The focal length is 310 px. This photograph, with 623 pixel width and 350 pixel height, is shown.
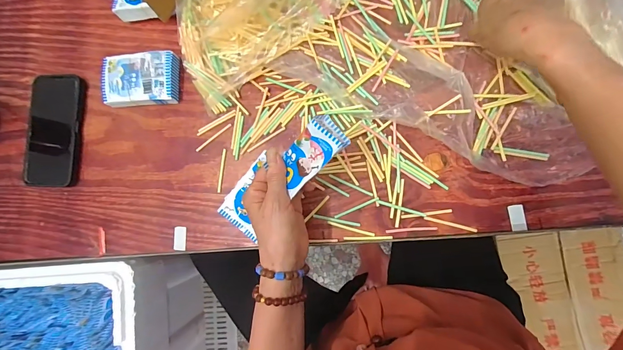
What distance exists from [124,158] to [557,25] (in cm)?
54.0

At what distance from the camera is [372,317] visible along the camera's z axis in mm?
417

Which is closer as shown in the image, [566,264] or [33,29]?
[33,29]

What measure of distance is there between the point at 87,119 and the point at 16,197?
0.541ft

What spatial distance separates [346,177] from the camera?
415 mm

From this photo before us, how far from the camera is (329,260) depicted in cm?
102.8

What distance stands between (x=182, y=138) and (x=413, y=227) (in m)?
0.340

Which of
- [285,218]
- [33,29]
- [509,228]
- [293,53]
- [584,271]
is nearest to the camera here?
[285,218]

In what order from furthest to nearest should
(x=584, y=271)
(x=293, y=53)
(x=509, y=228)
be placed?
(x=584, y=271), (x=293, y=53), (x=509, y=228)

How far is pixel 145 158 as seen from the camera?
45.8cm

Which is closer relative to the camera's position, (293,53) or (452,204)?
(452,204)

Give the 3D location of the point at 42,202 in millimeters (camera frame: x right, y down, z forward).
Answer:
(-408, 41, 474)

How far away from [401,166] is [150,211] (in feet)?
1.166

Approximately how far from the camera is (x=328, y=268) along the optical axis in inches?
40.45

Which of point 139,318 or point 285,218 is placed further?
point 139,318

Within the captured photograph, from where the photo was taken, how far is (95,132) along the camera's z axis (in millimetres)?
469

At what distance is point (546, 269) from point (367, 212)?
56.1 centimetres

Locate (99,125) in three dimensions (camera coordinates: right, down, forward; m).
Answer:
(-0.317, -0.073, 0.469)

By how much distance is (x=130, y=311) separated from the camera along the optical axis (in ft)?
1.406

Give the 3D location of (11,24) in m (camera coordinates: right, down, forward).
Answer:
(-0.490, -0.246, 0.511)

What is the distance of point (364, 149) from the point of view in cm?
41.0

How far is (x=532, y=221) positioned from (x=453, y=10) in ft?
0.933

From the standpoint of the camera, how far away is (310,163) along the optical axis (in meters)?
0.317
